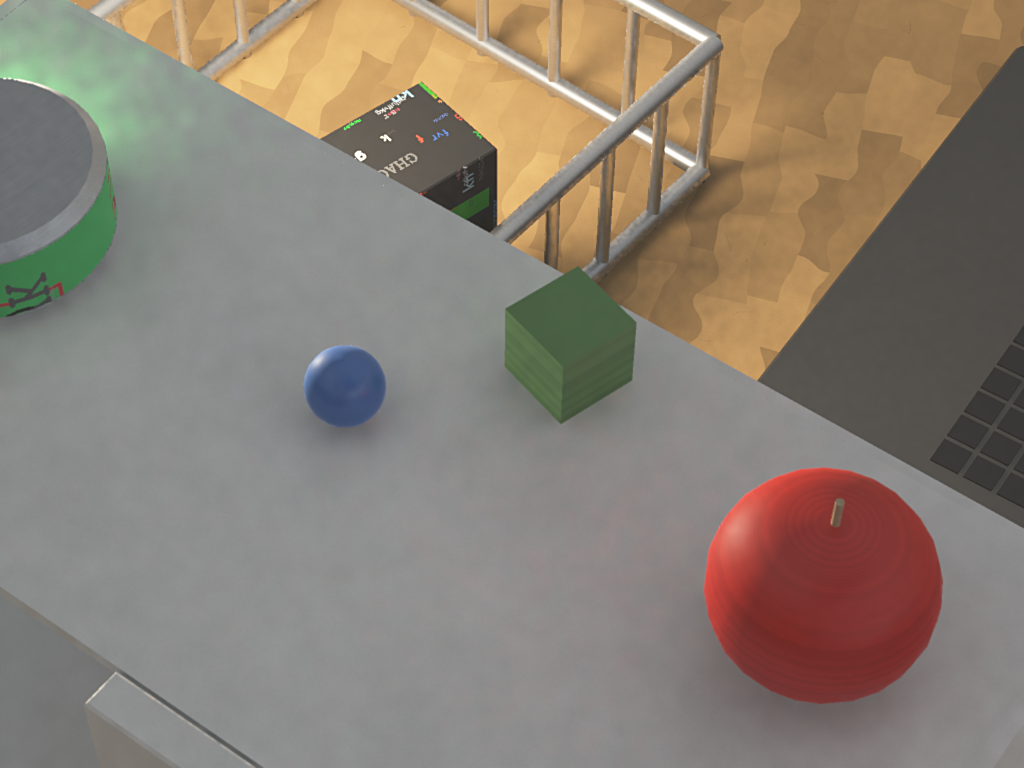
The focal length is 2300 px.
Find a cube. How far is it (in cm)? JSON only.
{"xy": [569, 344], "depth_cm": 71.1}
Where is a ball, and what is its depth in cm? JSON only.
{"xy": [345, 386], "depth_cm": 70.8}
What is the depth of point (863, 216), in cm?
130.0
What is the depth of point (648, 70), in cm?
137.1
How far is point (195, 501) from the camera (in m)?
0.709
